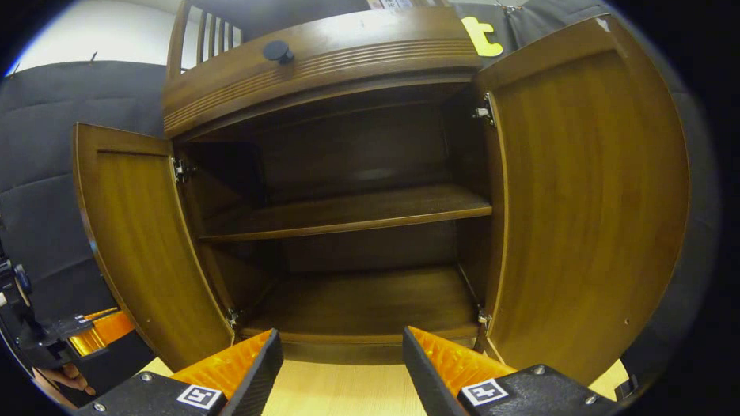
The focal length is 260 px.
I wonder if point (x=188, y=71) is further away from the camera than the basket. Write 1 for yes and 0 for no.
Not in the image.
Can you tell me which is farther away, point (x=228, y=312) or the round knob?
Point (x=228, y=312).
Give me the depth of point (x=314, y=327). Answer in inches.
Around 20.2 inches.
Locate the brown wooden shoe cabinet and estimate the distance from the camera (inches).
(x=322, y=72), 12.4 inches
